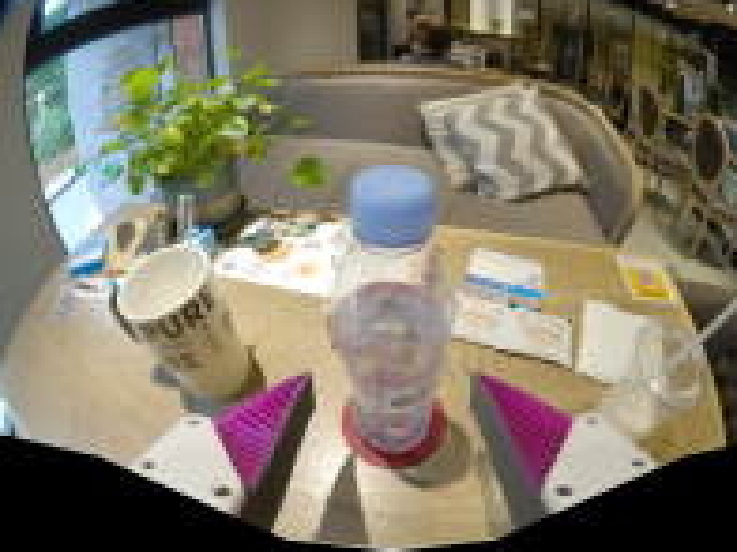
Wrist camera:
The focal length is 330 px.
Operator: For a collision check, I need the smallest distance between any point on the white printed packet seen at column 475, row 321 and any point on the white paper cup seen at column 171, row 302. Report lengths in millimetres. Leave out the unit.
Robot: 202
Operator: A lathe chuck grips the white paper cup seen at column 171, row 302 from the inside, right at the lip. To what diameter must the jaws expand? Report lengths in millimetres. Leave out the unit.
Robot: 87
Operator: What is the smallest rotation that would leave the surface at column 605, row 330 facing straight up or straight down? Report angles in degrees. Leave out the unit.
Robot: 1
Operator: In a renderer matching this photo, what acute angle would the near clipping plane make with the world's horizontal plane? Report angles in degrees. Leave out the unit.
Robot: 47
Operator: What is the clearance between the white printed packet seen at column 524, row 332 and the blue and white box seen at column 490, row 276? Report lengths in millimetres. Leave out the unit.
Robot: 10
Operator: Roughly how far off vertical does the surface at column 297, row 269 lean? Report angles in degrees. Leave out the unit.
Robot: 89
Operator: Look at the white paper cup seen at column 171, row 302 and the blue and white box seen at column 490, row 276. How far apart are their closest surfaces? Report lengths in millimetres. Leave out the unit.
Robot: 240
